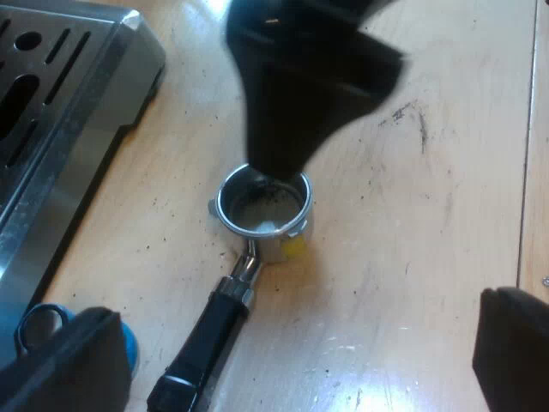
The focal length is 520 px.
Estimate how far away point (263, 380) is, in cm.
29.9
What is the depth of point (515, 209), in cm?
34.4
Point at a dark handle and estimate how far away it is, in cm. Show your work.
Position in the image: (177, 390)
Opposite edges: (182, 349), (213, 366)
Apparent size = sqrt((213 - 182)^2 + (366 - 349)^2) = 35 px
Actual size ≈ 1.9 cm
Depth = focal length * actual size / apparent size = 520 * 1.9 / 35 = 28.2 cm
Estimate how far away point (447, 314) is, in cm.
31.2
